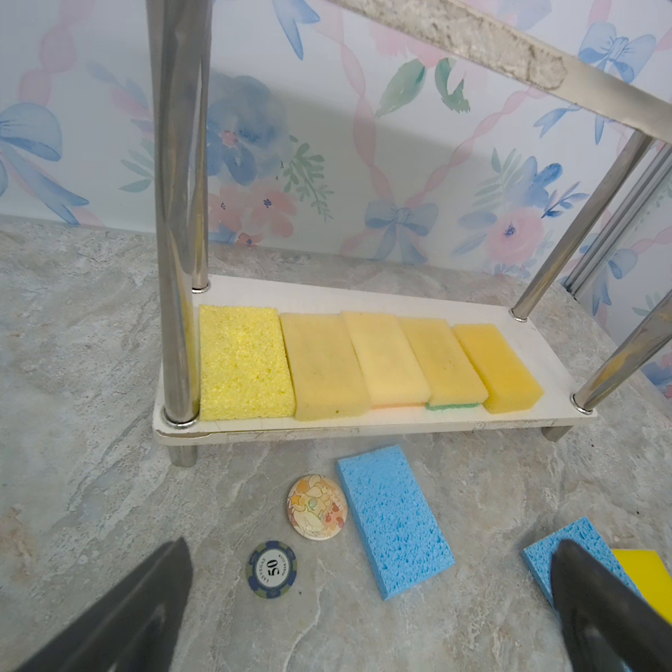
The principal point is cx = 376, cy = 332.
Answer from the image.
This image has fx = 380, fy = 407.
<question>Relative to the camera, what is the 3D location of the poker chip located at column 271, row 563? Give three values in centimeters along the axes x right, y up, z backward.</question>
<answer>(-8.0, -16.8, -31.0)</answer>
